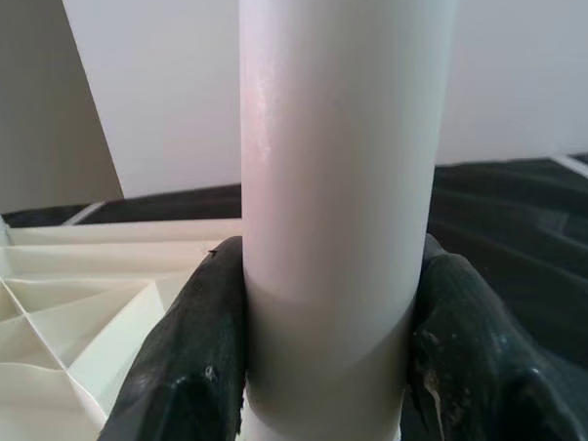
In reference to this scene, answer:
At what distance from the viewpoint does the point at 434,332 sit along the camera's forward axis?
0.06 meters

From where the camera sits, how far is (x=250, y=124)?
0.07m

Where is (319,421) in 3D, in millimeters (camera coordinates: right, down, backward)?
(5, 37, -73)

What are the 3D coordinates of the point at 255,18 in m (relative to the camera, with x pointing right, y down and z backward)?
(-0.006, -0.032, -0.061)

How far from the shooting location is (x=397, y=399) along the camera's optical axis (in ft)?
0.26

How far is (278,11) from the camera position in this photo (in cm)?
5.8

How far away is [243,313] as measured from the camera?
0.233 ft

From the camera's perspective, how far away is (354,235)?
0.06 metres

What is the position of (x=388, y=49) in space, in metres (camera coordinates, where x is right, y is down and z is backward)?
(0.014, -0.025, -0.056)

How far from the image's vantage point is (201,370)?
0.06 m

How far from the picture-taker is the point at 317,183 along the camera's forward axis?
0.06 m

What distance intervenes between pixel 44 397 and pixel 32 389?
0.036 feet

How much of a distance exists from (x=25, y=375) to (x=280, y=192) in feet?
0.75

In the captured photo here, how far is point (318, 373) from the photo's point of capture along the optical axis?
0.07 m

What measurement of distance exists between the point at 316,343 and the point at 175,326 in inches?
0.92

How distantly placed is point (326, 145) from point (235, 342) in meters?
0.04

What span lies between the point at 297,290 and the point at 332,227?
0.01 metres

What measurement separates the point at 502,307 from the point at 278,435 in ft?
0.15
